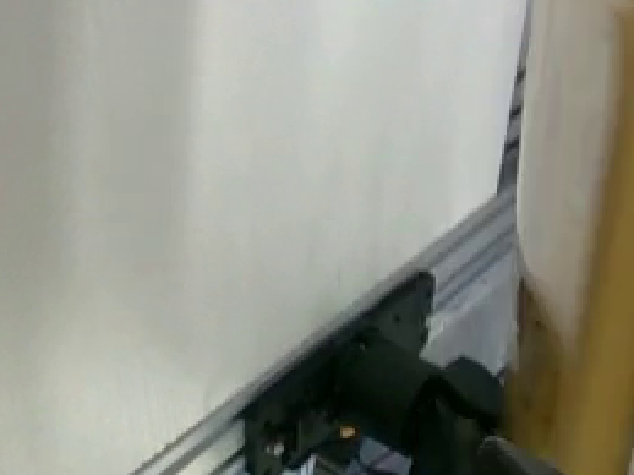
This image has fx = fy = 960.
Compared with the surface at (542, 383), is the surface at (182, 410) farther from the camera?
Yes
Compared with the surface at (30, 162), is the surface at (223, 356) farther from the camera?
Yes
Compared with the surface at (627, 324), is the surface at (417, 331) farther from the camera?
Yes
What's the distance from my viewpoint to the surface at (481, 233) in cm?
75.0 cm
